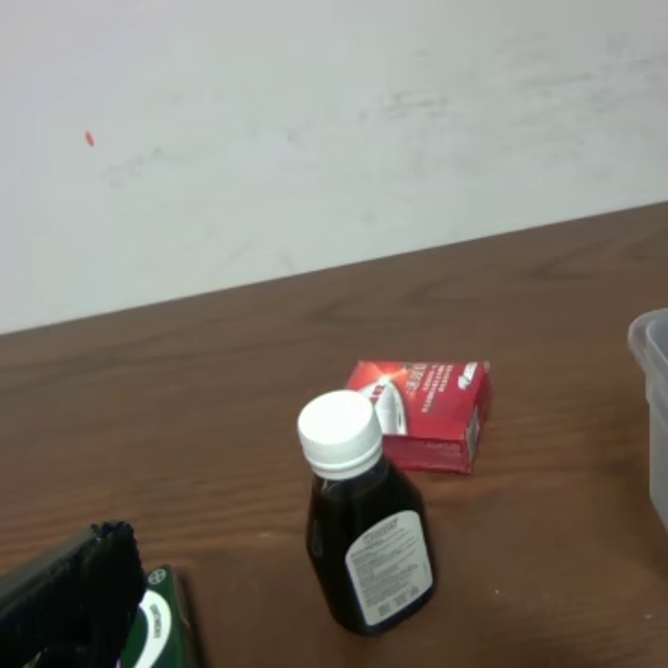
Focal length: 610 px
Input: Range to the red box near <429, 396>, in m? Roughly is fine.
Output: 0.35
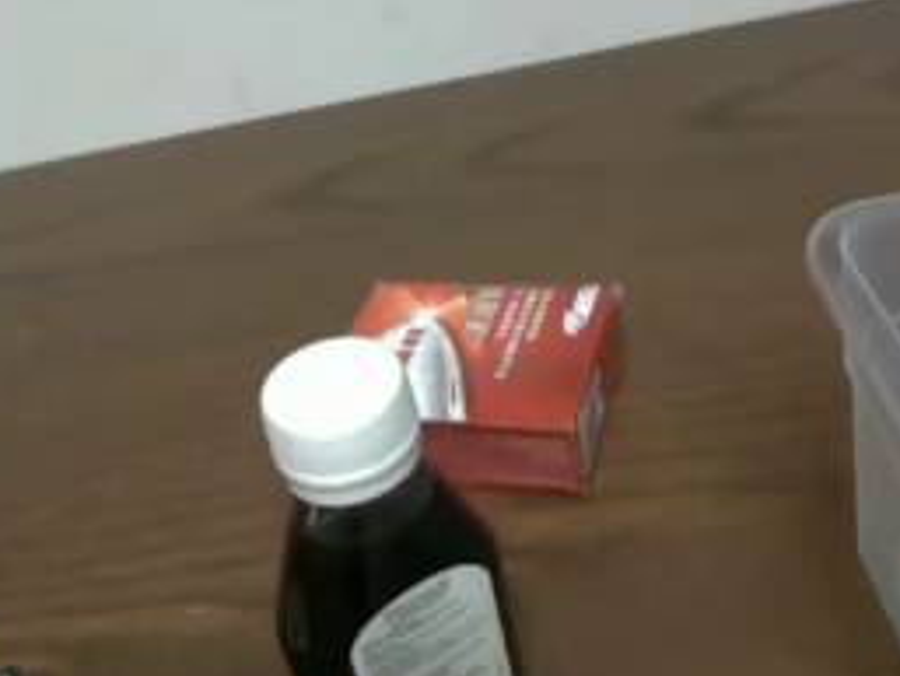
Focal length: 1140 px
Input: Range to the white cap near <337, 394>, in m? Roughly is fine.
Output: 0.22
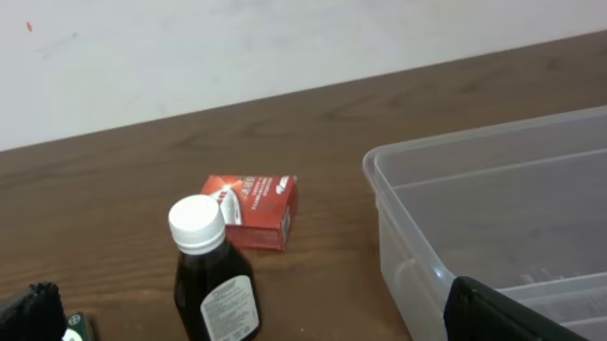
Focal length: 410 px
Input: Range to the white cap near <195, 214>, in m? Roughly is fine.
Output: 0.22
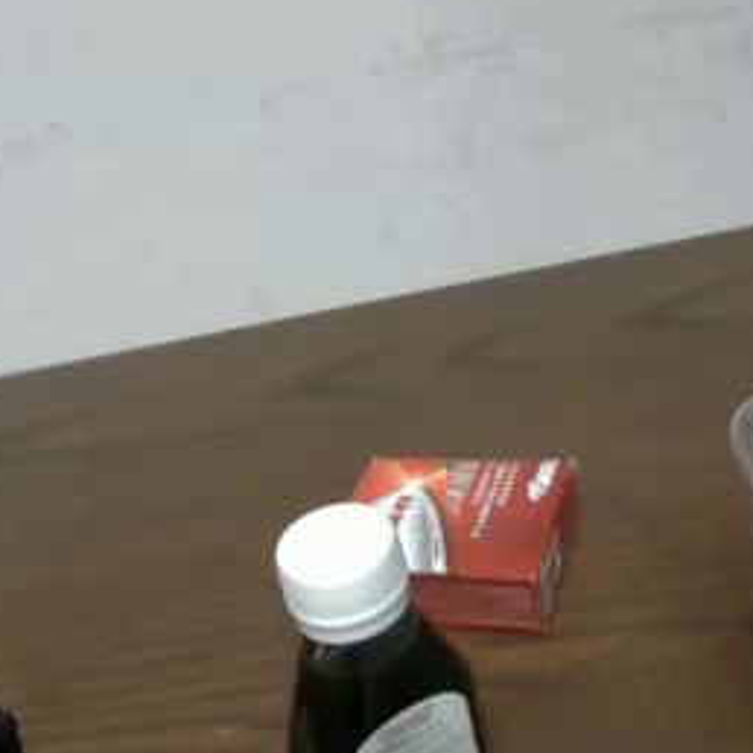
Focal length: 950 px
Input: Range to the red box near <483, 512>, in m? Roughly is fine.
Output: 0.35
